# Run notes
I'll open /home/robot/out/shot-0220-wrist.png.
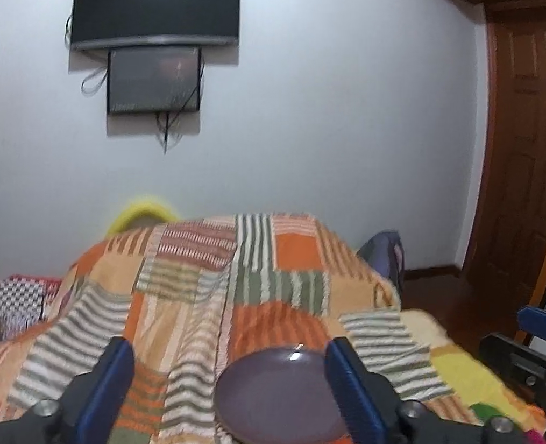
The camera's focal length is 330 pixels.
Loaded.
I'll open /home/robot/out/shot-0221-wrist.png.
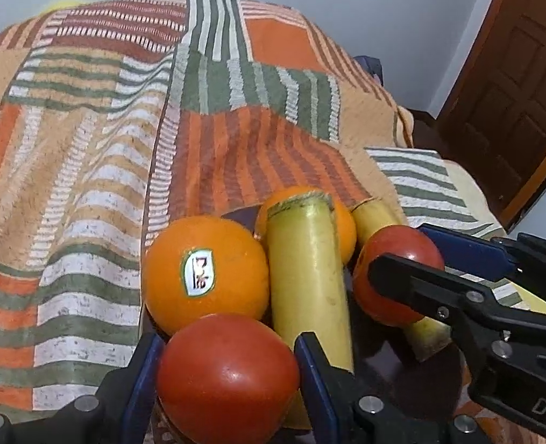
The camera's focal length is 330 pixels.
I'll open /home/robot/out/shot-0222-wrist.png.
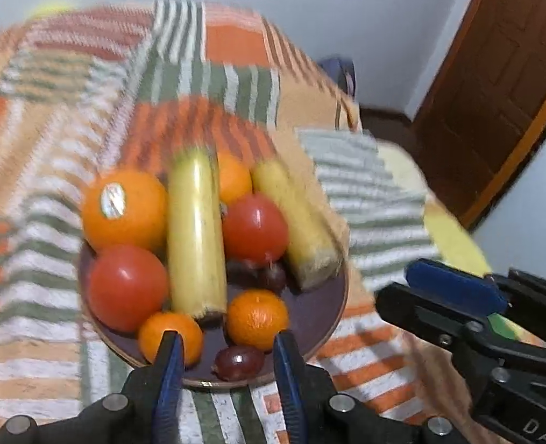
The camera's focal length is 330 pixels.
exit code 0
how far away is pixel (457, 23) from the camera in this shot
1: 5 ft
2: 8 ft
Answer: 1
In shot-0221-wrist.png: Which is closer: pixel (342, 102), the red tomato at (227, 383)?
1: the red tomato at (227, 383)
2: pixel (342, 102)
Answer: 1
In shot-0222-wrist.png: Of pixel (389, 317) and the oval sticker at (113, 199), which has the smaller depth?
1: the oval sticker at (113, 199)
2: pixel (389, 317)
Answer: 2
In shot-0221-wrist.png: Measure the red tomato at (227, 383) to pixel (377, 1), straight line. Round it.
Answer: 6 ft
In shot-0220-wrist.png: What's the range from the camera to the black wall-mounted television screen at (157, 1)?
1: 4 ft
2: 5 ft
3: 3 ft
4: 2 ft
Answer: 1
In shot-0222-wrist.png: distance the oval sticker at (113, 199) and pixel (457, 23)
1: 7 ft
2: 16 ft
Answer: 1
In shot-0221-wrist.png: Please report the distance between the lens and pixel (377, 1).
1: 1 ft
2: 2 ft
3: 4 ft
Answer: 3
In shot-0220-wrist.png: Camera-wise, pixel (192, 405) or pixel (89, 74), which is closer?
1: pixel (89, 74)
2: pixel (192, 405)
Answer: 2
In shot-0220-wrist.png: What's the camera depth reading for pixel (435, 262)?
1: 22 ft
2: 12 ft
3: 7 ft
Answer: 3
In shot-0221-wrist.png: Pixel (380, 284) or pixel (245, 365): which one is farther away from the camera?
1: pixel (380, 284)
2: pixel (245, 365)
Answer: 1
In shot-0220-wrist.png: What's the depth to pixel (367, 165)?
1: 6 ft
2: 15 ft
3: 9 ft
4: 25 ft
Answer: 1
